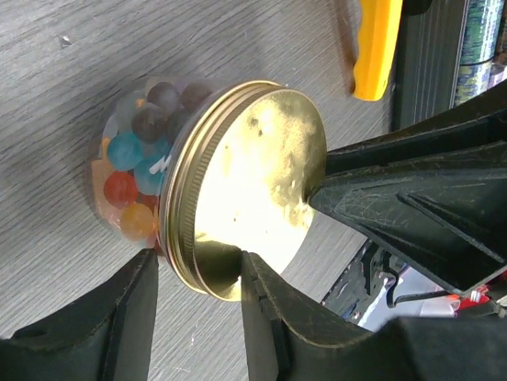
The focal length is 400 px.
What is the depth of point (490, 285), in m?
0.171
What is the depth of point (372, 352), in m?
0.040
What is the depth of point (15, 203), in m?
0.147
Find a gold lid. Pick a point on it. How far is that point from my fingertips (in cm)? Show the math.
Where the fingertips would meet: at (196, 256), depth ≈ 14.9 cm
Gold lid: at (247, 165), depth ≈ 13.5 cm
Ahead = object depth - fingertip depth = 13.5 - 14.9 = -1.4 cm
Right of the fingertips ≈ 1.8 cm
Down from the fingertips ≈ -3.3 cm
Straight-line distance = √(ahead² + right² + down²) = √((-1.4)² + 1.8² + (-3.3)²) = 4.0 cm
